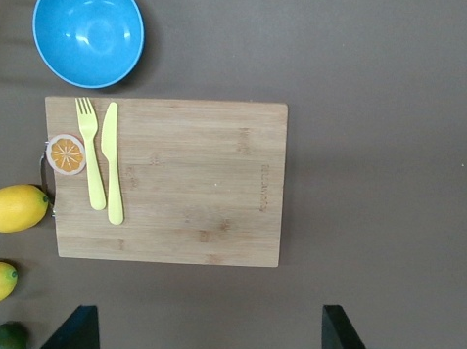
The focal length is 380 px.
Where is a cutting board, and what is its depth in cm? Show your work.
Position in the image: (184, 181)
Endpoints: (55, 177), (283, 185)
Apparent size = sqrt((283 - 55)**2 + (185 - 177)**2) = 228 px
Actual size ~ 32.7 cm
Distance = focal length * actual size / apparent size = 380 * 32.7 / 228 = 54.5 cm
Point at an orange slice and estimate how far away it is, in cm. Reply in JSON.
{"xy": [67, 152], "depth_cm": 53.1}
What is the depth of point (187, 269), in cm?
57.9
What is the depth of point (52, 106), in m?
0.521
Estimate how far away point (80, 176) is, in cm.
54.2
